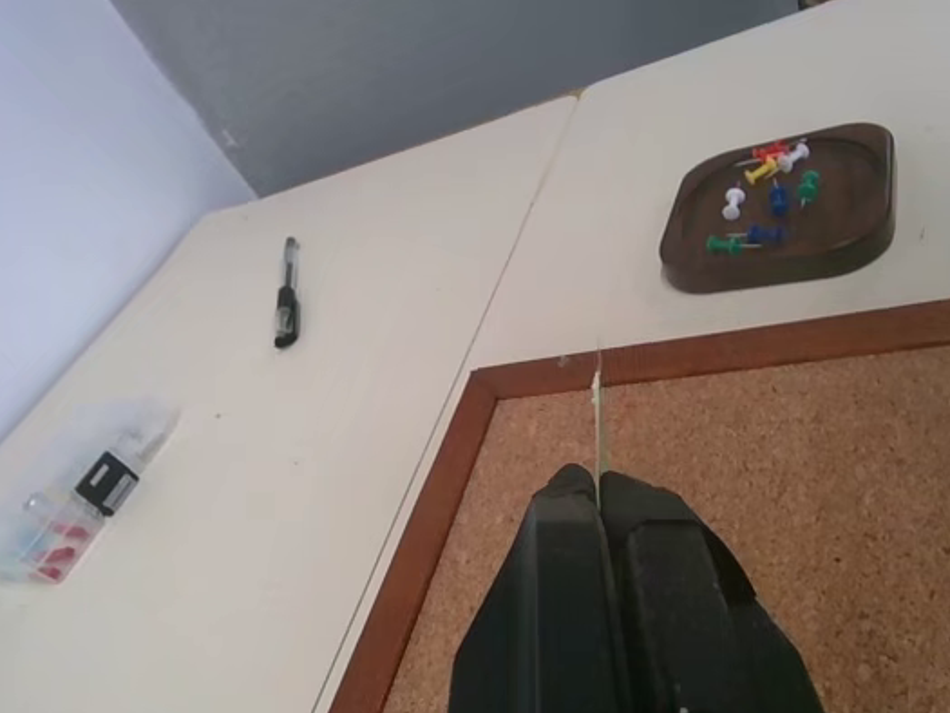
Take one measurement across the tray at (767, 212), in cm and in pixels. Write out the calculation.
Real span ≈ 9.1 cm
Endpoints: (664, 231), (892, 191)
Span in the image = √((892 − 664)² + (231 − 191)²) = 231 px
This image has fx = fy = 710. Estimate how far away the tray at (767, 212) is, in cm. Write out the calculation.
Distance from the camera = focal length × real span ÷ span in the image = 710 × 9.1 ÷ 231 = 28.0 cm
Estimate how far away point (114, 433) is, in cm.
43.1
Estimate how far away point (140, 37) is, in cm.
69.9
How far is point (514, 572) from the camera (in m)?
0.07
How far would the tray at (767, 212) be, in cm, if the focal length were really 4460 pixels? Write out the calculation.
Distance from the camera = focal length × real span ÷ span in the image = 4460 × 9.1 ÷ 231 = 175.7 cm
